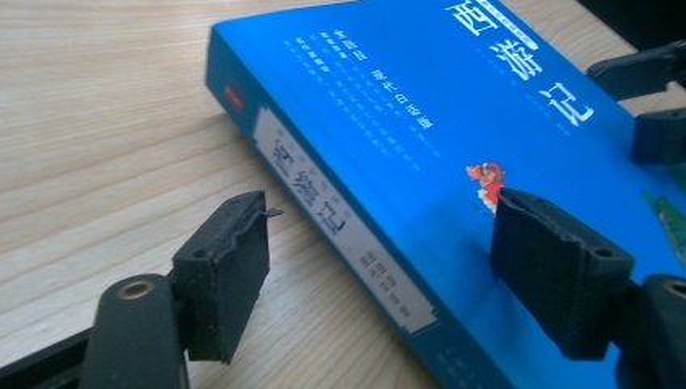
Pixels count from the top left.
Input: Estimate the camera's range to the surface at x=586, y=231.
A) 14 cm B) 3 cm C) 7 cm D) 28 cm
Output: C
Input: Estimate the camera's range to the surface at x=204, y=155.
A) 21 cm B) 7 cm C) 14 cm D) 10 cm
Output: C
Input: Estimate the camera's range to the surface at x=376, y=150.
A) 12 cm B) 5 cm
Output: A
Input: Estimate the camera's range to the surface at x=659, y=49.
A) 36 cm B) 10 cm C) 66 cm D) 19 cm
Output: D
